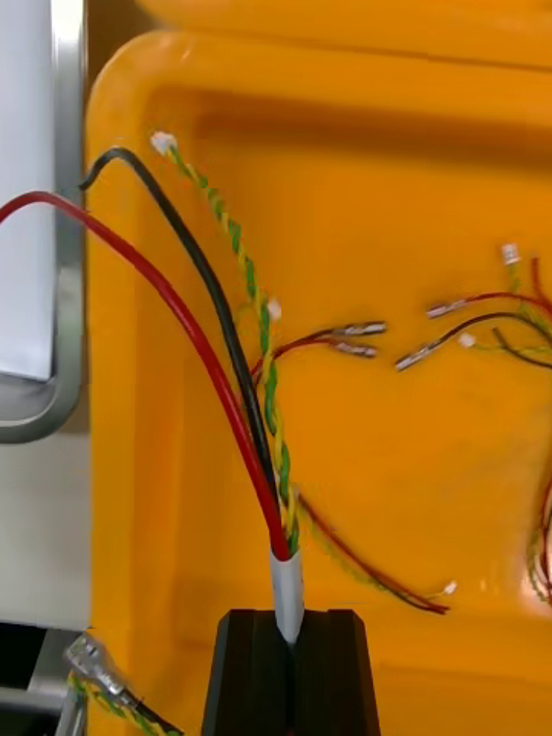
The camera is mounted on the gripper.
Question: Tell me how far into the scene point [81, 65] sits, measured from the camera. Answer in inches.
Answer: 8.3 in

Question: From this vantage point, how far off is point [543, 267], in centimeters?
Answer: 24.9 cm

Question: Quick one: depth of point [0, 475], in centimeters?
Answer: 30.8 cm

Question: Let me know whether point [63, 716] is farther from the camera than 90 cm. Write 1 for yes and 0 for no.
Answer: 0

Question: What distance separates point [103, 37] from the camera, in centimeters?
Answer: 23.0 cm

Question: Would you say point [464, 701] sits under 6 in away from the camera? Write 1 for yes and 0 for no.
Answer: 0

